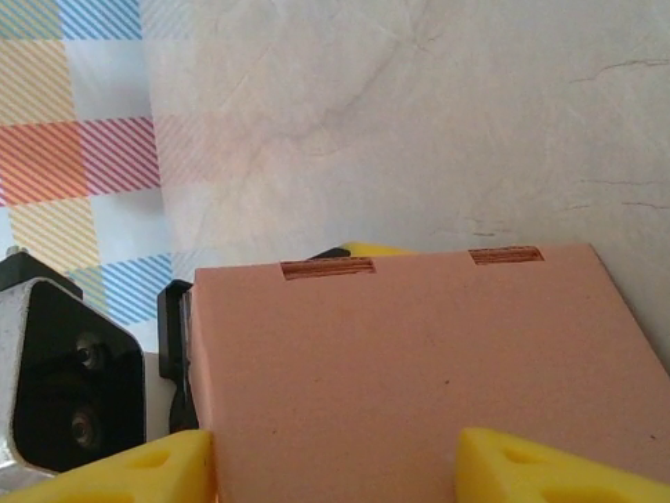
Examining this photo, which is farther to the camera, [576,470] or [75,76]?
[75,76]

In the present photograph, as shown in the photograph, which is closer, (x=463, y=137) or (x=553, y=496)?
(x=553, y=496)

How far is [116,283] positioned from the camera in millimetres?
682

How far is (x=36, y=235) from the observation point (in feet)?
2.038

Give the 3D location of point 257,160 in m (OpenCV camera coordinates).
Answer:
(-0.048, -0.056, 0.338)

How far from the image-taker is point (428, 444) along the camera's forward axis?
9.9 cm

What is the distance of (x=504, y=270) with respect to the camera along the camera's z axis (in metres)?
0.128

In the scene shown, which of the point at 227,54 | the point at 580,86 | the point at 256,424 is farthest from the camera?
the point at 227,54

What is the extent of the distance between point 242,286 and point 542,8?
4.19 inches

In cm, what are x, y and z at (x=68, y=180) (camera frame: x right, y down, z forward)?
(-31.0, -8.3, 62.4)

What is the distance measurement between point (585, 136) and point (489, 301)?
2.04 inches

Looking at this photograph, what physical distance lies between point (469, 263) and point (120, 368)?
9.2 centimetres

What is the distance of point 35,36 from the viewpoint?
0.574 metres

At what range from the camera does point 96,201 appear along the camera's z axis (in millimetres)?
644

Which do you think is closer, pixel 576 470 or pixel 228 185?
pixel 576 470

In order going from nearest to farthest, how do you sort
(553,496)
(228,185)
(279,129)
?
1. (553,496)
2. (279,129)
3. (228,185)

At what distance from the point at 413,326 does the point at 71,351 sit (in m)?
0.077

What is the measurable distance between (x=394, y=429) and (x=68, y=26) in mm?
638

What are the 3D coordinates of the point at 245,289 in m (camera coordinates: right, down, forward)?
(-0.018, 0.008, 0.108)

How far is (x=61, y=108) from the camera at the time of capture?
60.3 centimetres

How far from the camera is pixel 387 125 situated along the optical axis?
8.31 inches

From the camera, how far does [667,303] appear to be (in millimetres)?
126

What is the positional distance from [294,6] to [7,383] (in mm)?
218
